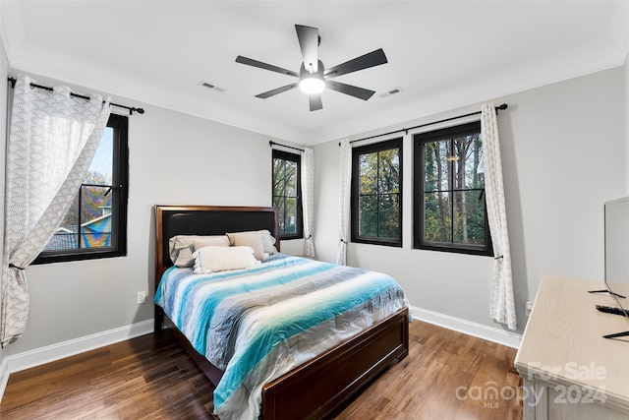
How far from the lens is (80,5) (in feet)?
5.84

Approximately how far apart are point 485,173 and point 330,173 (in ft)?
7.19

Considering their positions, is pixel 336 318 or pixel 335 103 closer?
pixel 336 318

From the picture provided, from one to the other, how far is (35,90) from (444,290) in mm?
4372

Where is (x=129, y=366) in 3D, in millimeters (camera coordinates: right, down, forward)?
(-1559, 1315, 2232)

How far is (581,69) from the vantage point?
2279 millimetres

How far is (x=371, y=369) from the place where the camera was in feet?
6.61

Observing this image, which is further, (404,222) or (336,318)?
(404,222)

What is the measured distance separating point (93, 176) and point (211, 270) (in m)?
1.47

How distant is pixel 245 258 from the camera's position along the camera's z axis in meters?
2.76

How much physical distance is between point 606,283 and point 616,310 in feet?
1.19

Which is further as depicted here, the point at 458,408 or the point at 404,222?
the point at 404,222

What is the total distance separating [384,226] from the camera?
372 centimetres

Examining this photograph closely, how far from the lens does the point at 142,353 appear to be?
8.00ft

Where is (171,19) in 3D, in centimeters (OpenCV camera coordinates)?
(-102, -136, 190)

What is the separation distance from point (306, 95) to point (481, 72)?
5.93 ft

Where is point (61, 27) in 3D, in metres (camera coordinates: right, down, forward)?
(-1.88, -1.36, 1.97)

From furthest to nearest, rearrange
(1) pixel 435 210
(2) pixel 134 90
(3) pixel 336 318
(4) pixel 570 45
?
(1) pixel 435 210
(2) pixel 134 90
(4) pixel 570 45
(3) pixel 336 318

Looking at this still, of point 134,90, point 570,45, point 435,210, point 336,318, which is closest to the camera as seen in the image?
point 336,318

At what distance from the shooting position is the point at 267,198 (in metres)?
4.04

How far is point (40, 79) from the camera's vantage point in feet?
7.49

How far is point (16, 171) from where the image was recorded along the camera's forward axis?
208 centimetres

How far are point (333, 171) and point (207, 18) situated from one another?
2.72 m
